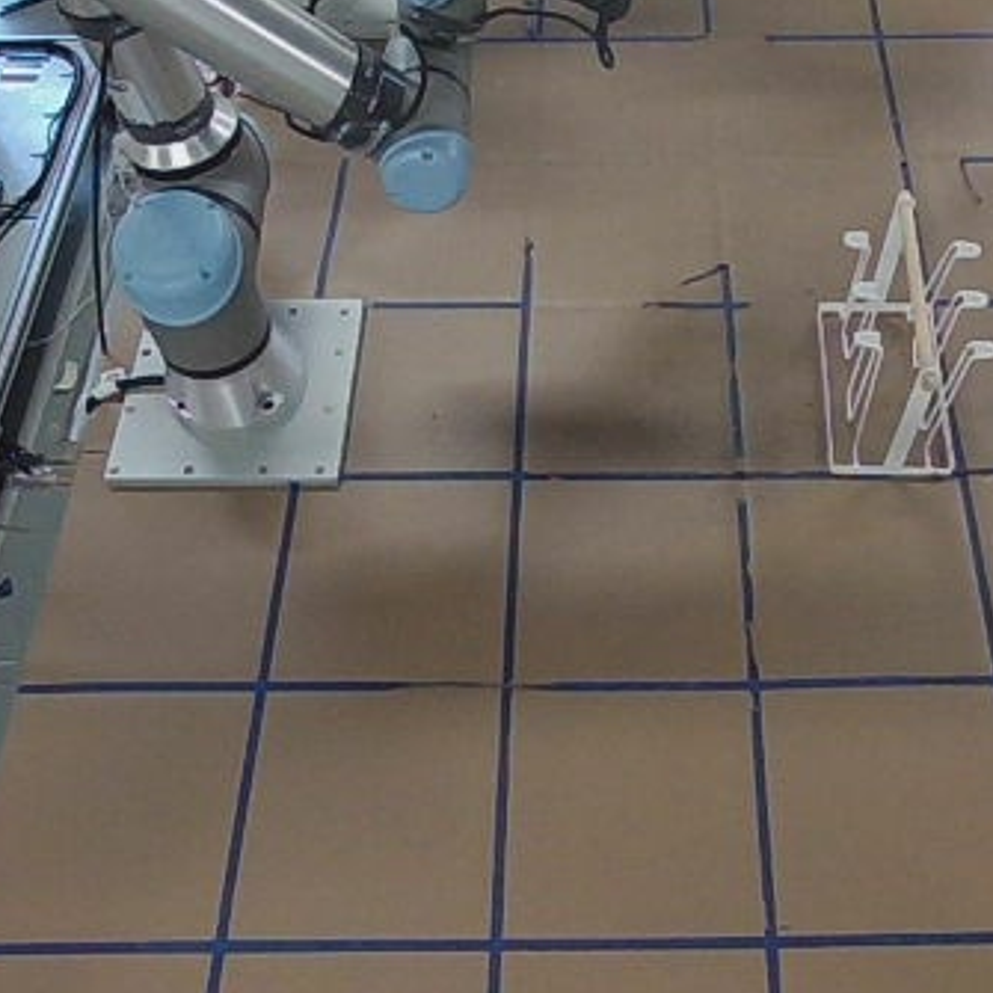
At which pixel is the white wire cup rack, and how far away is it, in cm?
(902, 410), 107.4 cm
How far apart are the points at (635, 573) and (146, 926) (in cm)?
54.9
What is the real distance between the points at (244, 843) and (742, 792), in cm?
45.2
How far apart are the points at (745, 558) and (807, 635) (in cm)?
10.3
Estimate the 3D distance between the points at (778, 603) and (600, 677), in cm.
19.4
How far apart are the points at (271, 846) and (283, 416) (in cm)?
46.4
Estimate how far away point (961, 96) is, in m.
1.466
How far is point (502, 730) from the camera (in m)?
1.035
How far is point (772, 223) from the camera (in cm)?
135.5
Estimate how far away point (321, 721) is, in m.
1.044
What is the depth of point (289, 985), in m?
0.928
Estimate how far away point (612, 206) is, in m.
1.372
